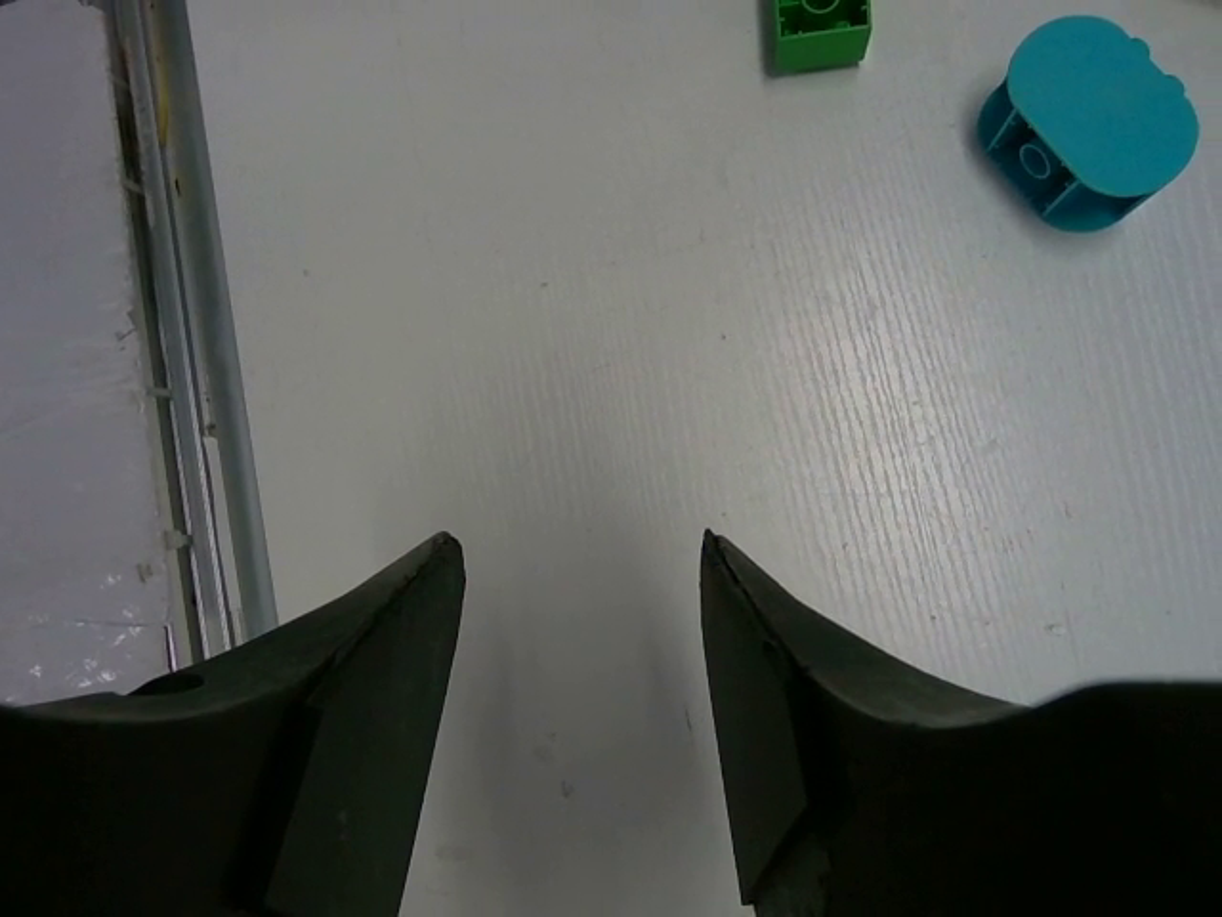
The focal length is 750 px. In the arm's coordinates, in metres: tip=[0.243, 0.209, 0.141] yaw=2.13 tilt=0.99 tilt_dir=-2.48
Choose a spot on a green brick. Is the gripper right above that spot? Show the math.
Green brick: pixel (821, 33)
Where the gripper would land: (648, 546)
Gap right in the image ≈ 0.062 m
Gap up in the image ≈ 0.177 m
Image right, in the arm's axes = (cos(yaw), sin(yaw)) = (cos(2.13), sin(2.13)) = (-0.531, 0.848)
Image up, in the arm's axes = (-sin(yaw), cos(yaw)) = (-0.848, -0.531)
Move = gap right × image right + gap up × image up = 0.062 × (-0.531, 0.848) + 0.177 × (-0.848, -0.531) = (-0.183, -0.041) m
New position = tip + move = (0.243, 0.209) + (-0.183, -0.041) = (0.060, 0.168) m
Length of the move = √((-0.183)² + (-0.041)²) = 0.188 m
Lined up (within 0.02 m)? 0.188 ≥ 0.02, so no
